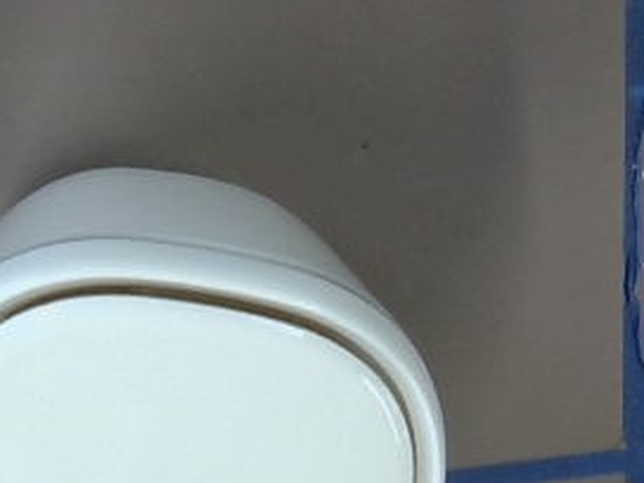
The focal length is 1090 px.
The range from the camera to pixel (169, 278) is 9 in.
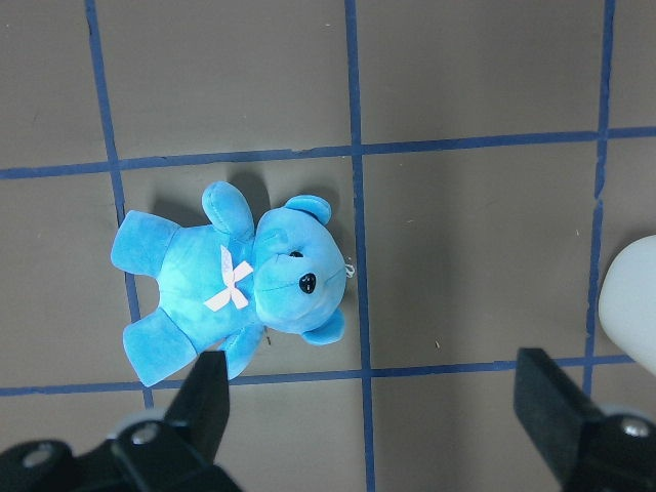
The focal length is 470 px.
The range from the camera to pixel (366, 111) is 18 in.
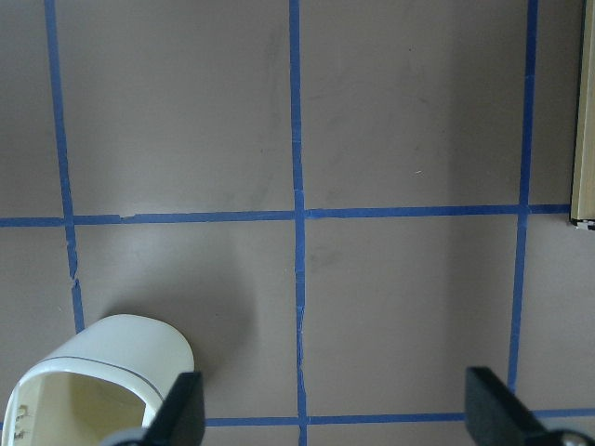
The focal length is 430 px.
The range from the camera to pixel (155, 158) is 17 in.
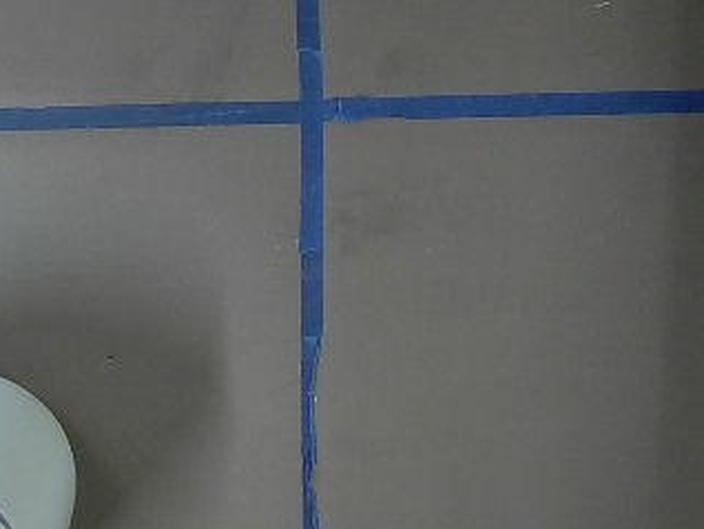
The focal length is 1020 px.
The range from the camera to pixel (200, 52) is 17 in.
